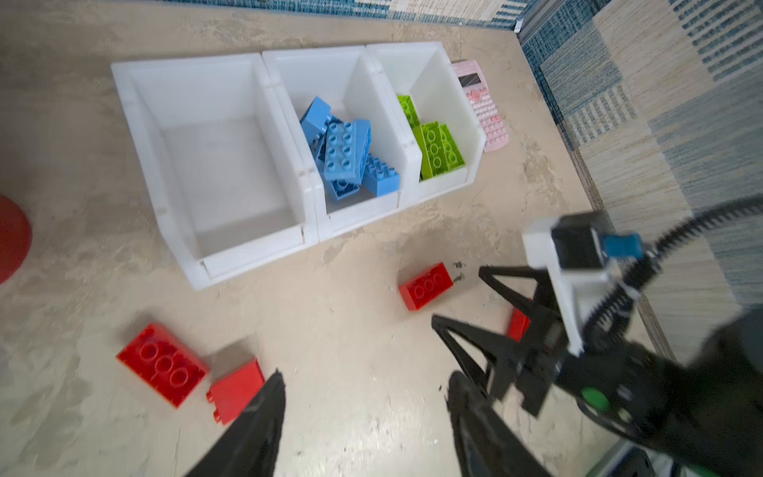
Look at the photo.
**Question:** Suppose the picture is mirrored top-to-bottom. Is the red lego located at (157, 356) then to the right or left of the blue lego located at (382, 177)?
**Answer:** Left.

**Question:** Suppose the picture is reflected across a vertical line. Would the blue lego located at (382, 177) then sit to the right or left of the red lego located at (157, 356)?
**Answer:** Left.

